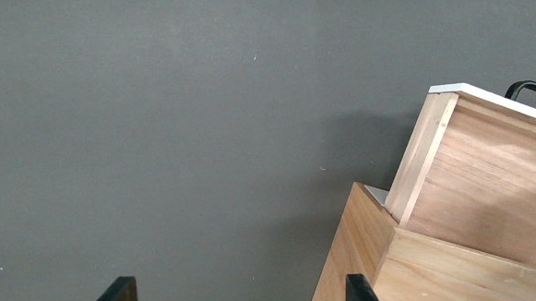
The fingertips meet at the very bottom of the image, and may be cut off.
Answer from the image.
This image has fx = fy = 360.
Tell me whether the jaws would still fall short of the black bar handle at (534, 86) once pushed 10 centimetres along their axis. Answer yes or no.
yes
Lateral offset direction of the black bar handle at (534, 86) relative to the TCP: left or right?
Easy: right.
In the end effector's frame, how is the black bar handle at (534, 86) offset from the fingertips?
Move 31.6 centimetres to the right, 12.9 centimetres up and 25.3 centimetres forward.
